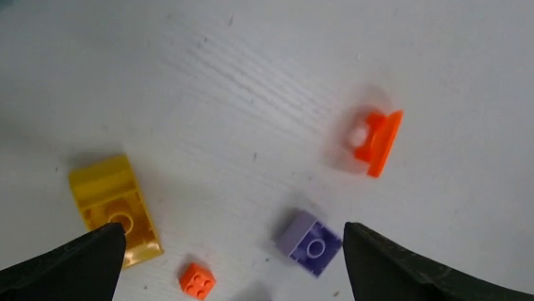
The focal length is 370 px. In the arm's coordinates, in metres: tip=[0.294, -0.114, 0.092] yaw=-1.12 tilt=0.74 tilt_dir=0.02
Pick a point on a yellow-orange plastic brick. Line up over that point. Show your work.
Yellow-orange plastic brick: at (105, 189)
Spot straight below the gripper: (188, 189)
Offset right in the image ~ -0.047 m
Offset up in the image ~ 0.009 m
Image right, in the arm's axes = (cos(yaw), sin(yaw)) = (cos(-1.12), sin(-1.12)) = (0.436, -0.900)
Image up, in the arm's axes = (-sin(yaw), cos(yaw)) = (0.900, 0.436)
Move = offset right * image right + offset up * image up = -0.047 * (0.436, -0.900) + 0.009 * (0.900, 0.436) = (-0.012, 0.046) m
Goal = tip + move = (0.294, -0.114) + (-0.012, 0.046) = (0.282, -0.068) m
Length of the move = sqrt((-0.012)**2 + 0.046**2) = 0.048 m
Lined up already (within 0.02 m)? 0.048 >= 0.02, so no
